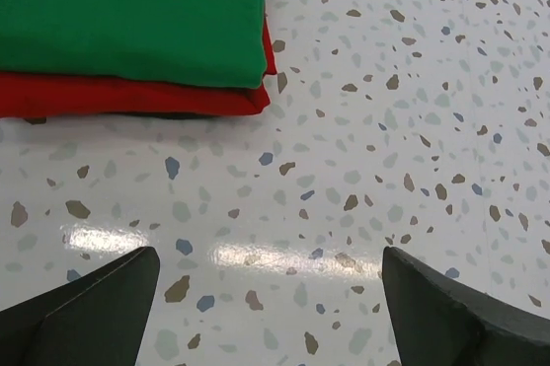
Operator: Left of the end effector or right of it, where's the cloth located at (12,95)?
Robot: left
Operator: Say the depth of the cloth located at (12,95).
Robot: approximately 27.8 centimeters
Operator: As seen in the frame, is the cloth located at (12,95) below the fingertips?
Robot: no
